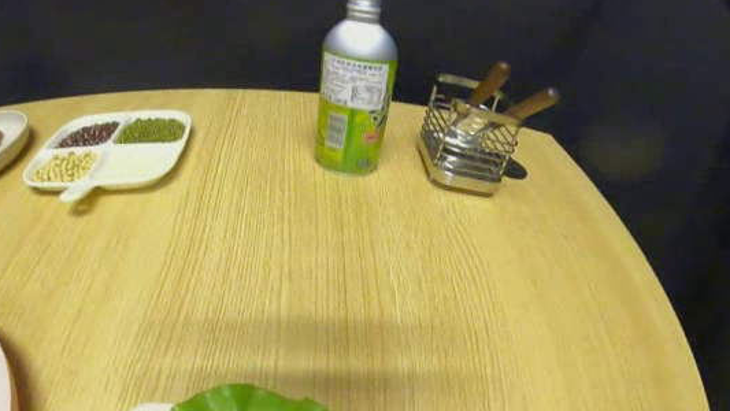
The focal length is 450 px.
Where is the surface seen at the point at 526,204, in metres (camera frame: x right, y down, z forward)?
(0.171, -0.011, 0.457)

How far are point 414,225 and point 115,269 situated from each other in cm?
24.3

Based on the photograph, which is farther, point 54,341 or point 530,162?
point 530,162

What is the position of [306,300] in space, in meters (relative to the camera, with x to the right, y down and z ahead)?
(-0.039, 0.073, 0.292)

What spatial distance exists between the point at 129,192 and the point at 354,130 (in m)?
0.210

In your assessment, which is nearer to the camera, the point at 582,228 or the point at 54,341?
the point at 54,341

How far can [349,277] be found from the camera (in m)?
0.318

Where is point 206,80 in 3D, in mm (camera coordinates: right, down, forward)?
(-226, -237, 659)

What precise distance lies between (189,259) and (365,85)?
217 millimetres

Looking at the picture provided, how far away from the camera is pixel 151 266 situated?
295mm

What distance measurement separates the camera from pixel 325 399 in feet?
0.757

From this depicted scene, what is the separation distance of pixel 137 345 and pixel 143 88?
0.578 meters

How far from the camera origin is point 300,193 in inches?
15.58

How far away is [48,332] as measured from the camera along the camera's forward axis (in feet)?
0.750

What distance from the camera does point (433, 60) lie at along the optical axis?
2.113ft

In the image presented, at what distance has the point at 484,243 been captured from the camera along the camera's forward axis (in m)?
0.383

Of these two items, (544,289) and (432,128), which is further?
(432,128)

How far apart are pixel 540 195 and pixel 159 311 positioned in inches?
16.26

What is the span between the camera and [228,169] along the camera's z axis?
41.7 centimetres

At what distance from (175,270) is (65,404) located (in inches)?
5.33

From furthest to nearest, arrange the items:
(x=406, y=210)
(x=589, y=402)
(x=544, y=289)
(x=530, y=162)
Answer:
(x=530, y=162) > (x=406, y=210) > (x=544, y=289) > (x=589, y=402)

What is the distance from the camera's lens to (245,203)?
372mm

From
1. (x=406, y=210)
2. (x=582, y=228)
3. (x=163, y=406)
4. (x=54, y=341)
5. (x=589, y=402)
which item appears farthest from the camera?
(x=582, y=228)
